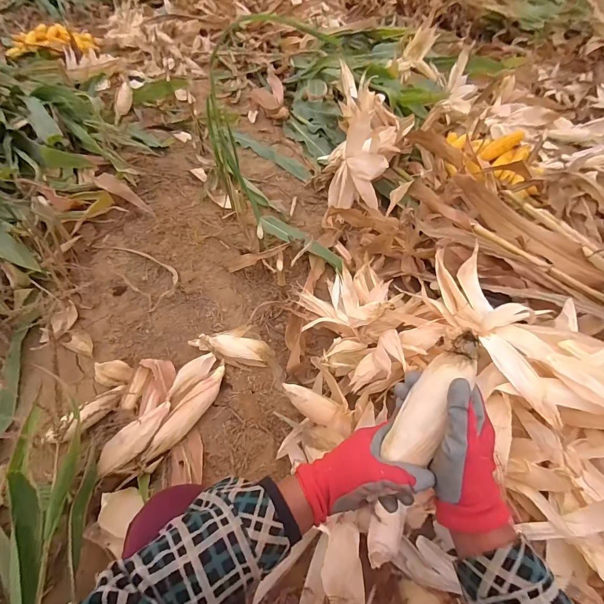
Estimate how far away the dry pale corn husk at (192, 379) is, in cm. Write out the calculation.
Edges: (168, 399), (214, 355)
Physical size: about 16.3 cm
Size in pixels = sqrt((214 - 168)^2 + (399 - 355)^2) = 64 px
Focal length: about 340 px
Depth = focal length * physical size / size in pixels = 340 * 16.3 / 64 = 86.6 cm
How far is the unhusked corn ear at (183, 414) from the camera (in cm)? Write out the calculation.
Edges: (225, 367), (144, 464)
Physical size: about 30.7 cm
Size in pixels = sqrt((225 - 144)^2 + (464 - 367)^2) = 126 px
Depth = focal length * physical size / size in pixels = 340 * 30.7 / 126 = 82.8 cm
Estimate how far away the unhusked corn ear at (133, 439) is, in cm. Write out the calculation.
Edges: (97, 468), (169, 410)
Physical size: about 21.3 cm
Size in pixels = sqrt((169 - 97)^2 + (468 - 410)^2) = 92 px
Depth = focal length * physical size / size in pixels = 340 * 21.3 / 92 = 78.7 cm
